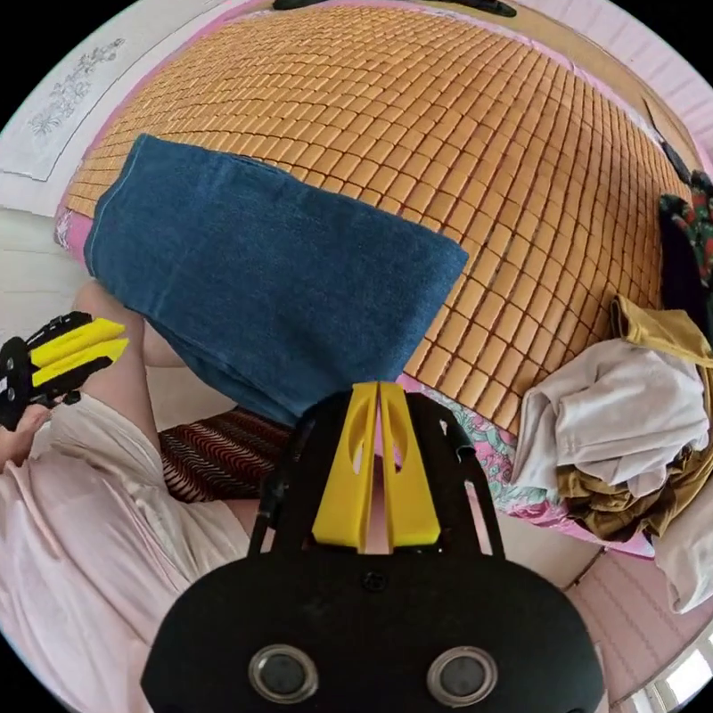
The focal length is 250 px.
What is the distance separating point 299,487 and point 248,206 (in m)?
0.303

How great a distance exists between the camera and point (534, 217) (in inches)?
8.65

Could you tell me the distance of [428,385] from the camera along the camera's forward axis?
24.1 centimetres

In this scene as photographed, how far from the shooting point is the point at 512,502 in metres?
0.244

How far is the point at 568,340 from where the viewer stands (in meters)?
0.219

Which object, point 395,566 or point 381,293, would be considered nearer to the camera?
point 395,566

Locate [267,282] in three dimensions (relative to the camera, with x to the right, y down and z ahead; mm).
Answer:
(-93, -78, 250)

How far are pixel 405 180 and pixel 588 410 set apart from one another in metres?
0.309

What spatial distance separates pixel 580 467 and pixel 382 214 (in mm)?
338

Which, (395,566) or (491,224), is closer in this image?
(395,566)

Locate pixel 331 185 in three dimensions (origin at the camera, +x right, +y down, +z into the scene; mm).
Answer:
(-30, -191, 247)

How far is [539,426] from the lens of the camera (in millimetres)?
214

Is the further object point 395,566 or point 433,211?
point 433,211

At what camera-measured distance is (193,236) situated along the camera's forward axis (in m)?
0.261

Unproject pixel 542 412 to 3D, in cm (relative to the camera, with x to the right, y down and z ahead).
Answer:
(19.8, 5.5, 21.6)

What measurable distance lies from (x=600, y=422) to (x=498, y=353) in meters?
0.132

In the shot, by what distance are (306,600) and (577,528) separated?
1.555ft

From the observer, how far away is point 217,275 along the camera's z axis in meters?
0.258

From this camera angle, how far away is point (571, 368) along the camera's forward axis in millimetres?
207

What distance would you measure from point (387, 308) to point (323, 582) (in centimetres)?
20.9

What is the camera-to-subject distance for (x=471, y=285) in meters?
0.233
